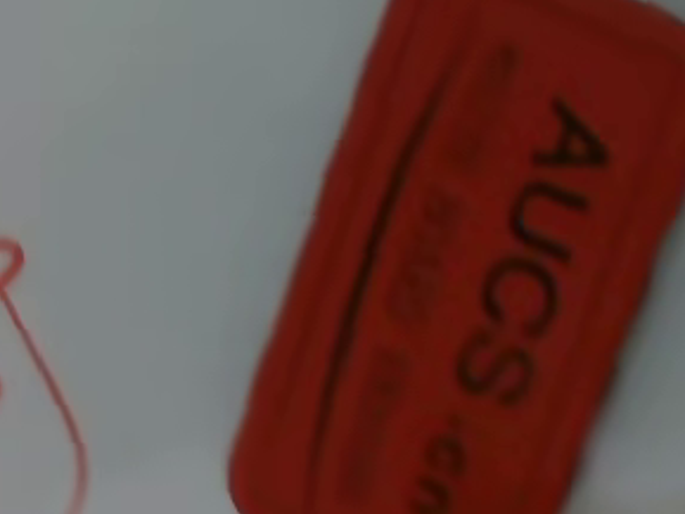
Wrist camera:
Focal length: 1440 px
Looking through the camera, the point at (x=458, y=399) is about 27 centimeters away.
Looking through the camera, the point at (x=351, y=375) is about 27 centimeters away.
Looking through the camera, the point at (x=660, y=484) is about 26 centimeters away.
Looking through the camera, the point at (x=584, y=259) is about 26 centimeters away.
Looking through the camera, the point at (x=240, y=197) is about 28 centimeters away.
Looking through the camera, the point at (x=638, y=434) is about 26 centimeters away.
